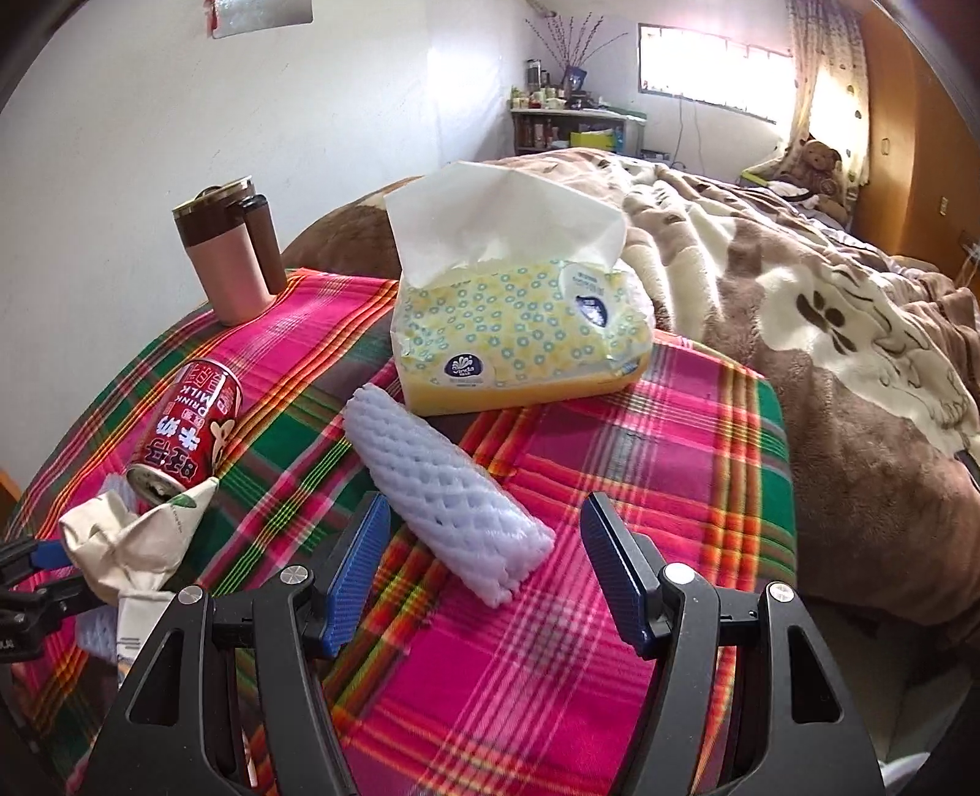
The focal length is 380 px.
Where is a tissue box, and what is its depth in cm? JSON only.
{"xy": [525, 335], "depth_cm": 18.4}
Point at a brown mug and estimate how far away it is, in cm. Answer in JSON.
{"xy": [226, 228], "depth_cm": 25.0}
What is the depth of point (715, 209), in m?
0.678
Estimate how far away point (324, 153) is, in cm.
107.4
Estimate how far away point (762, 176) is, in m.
1.348
